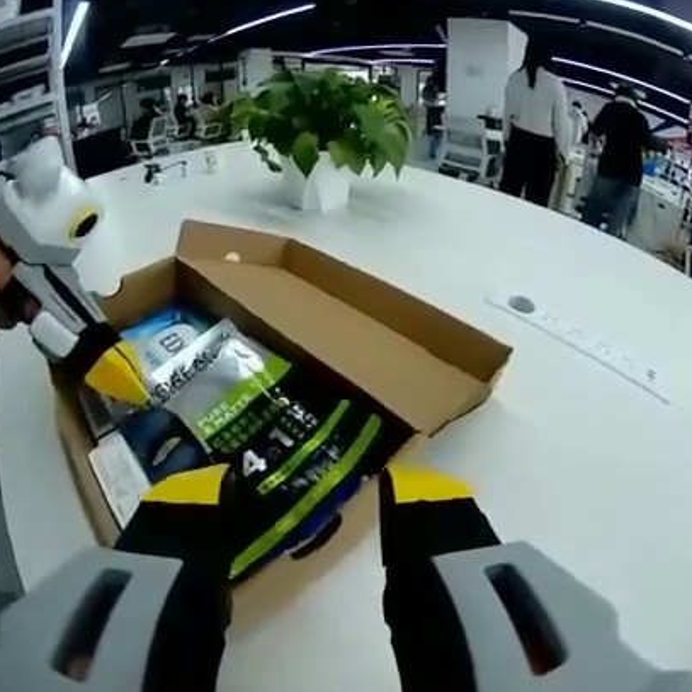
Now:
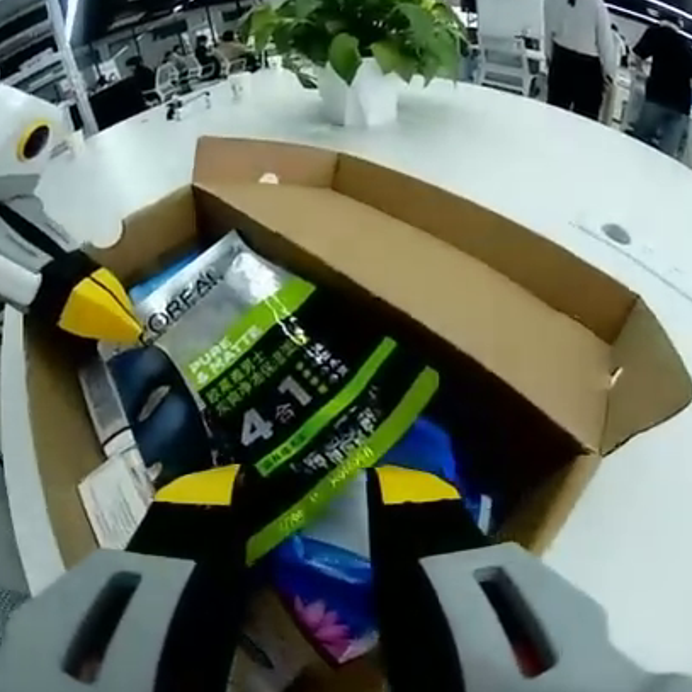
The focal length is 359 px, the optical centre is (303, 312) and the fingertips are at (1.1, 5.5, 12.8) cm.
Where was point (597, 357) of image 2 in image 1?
[467, 392]
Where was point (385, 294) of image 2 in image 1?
[319, 355]
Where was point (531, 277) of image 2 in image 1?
[429, 340]
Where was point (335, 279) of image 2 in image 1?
[284, 343]
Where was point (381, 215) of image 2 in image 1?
[318, 291]
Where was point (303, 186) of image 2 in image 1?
[258, 264]
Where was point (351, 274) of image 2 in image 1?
[294, 339]
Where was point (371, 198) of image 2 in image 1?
[312, 277]
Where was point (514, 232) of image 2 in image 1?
[418, 306]
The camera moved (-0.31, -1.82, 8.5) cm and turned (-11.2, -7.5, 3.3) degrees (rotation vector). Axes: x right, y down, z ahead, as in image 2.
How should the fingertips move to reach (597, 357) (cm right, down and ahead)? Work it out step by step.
Match in image 1: (467, 392)
Lens distortion: too large to triangulate
Estimated depth: about 14.7 cm
Right of the camera: about 16.1 cm
Down from the camera: about 2.5 cm
Offset = (right, down, depth) - fingertips = (16.1, 2.5, 14.7) - (1.1, 5.5, 12.8) = (15.0, -3.0, 1.9) cm
Between the fingers? no
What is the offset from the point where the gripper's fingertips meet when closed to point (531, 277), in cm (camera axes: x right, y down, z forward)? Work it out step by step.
Match in image 1: (429, 340)
Lens distortion: too large to triangulate
Estimated depth: about 21.6 cm
Right of the camera: about 16.1 cm
Down from the camera: about -2.4 cm
Offset = (right, down, depth) - fingertips = (16.1, -2.4, 21.6) - (1.1, 5.5, 12.8) = (15.0, -7.9, 8.8) cm
Between the fingers? no
